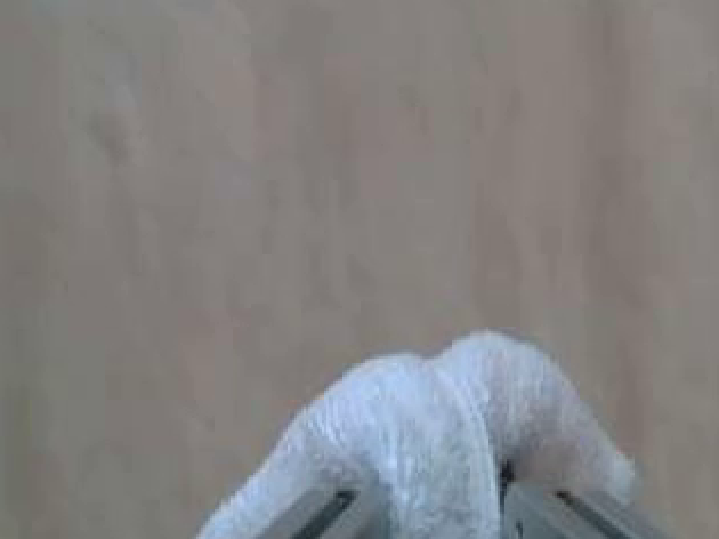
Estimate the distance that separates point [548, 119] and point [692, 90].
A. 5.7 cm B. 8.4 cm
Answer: B. 8.4 cm
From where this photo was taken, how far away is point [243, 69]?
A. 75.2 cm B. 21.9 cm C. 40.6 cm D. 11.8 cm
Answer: C. 40.6 cm
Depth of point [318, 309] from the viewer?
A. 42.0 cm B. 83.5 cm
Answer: A. 42.0 cm
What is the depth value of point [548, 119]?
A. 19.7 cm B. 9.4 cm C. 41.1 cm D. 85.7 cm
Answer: C. 41.1 cm
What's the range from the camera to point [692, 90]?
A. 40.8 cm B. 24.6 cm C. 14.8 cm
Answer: A. 40.8 cm
